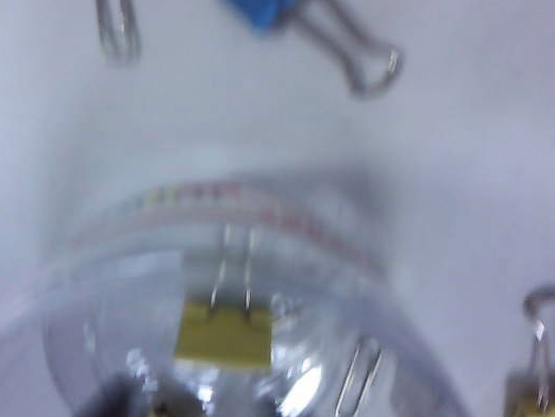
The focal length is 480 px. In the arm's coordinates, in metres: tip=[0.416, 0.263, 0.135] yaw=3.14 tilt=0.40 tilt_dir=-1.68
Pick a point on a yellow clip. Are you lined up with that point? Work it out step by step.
Yellow clip: at (225, 336)
Spot straight below the gripper: (213, 301)
Error right in the image ≈ 0.004 m
Error up in the image ≈ -0.008 m
Image right, in the arm's axes = (cos(yaw), sin(yaw)) = (cos(3.14), sin(3.14)) = (-1.000, 0.002)
Image up, in the arm's axes = (-sin(yaw), cos(yaw)) = (-0.002, -1.000)
Move = error right × image right + error up × image up = 0.004 × (-1.000, 0.002) + (-0.008) × (-0.002, -1.000) = (-0.004, 0.008) m
Target = tip + move = (0.416, 0.263) + (-0.004, 0.008) = (0.412, 0.271) m
Distance to move = √((-0.004)² + 0.008²) = 0.009 m
Lined up (within 0.02 m)? 0.009 < 0.02, so yes
